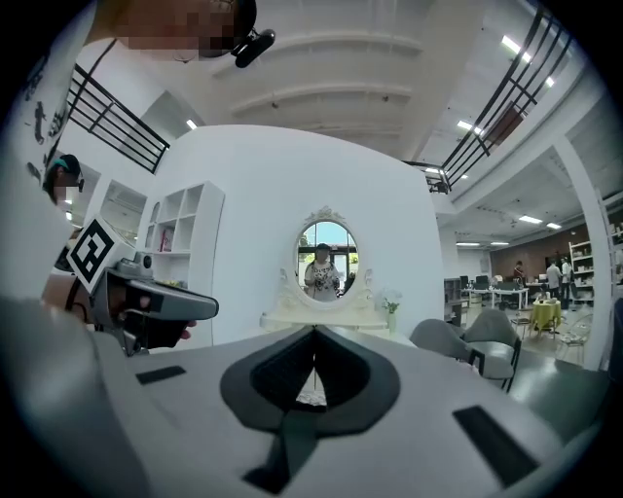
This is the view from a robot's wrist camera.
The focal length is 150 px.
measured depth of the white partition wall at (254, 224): 113.8 cm
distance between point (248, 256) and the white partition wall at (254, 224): 26.5 cm
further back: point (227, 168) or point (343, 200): Point (227, 168)
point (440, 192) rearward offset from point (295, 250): 174.2 cm
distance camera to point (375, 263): 96.3 cm
